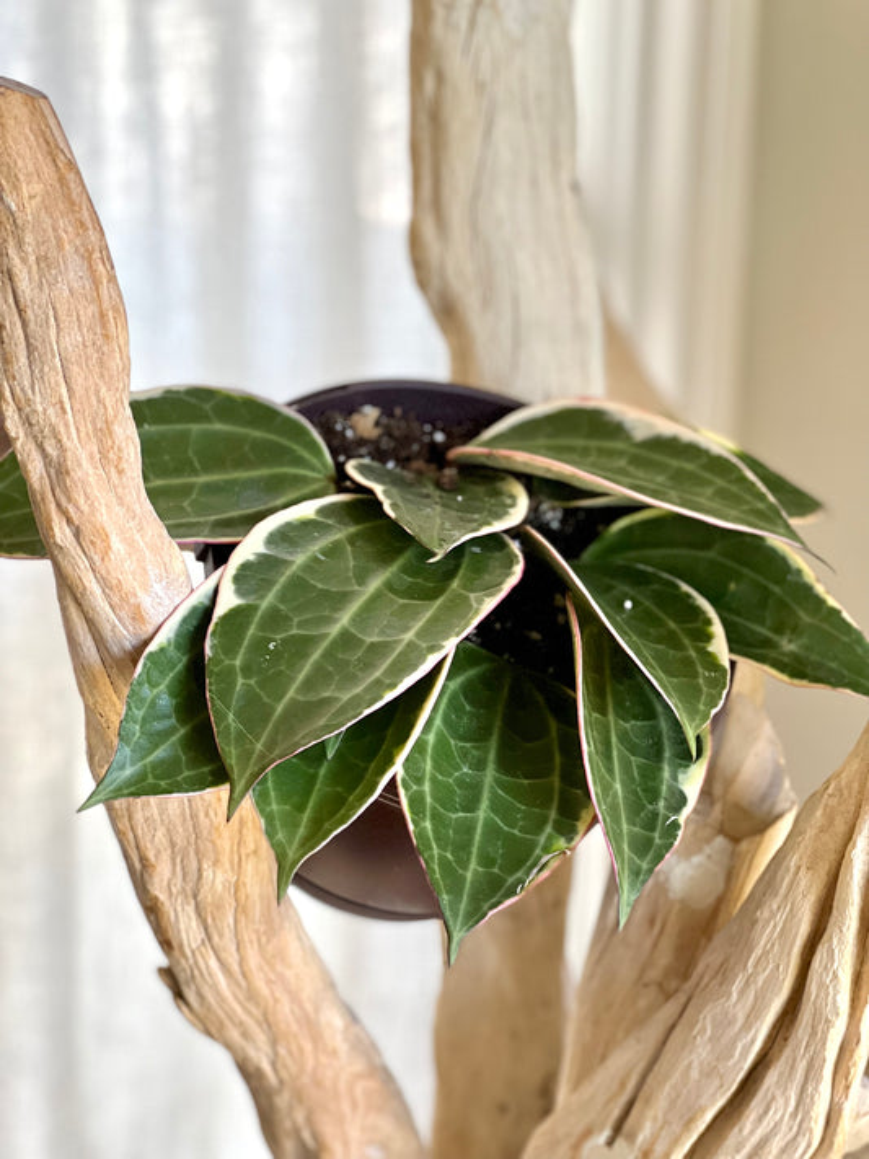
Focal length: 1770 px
**Question:** Of point (35, 158) and the thick waxy leaf @ (630, 460), which is a longer way from the camera?
**Answer:** The thick waxy leaf @ (630, 460) is the farther one.

**Question:** Of point (796, 874) and point (35, 178), which is a longer way from the camera?
**Answer:** Point (796, 874) is the farther one.

**Question:** Let me know the depth of the black plastic pot @ (380, 830). No need to be exact.
**Answer:** About 51 cm from the camera.

**Question:** Point (617, 424) closer than 100 cm to the lens?
**Answer:** Yes.

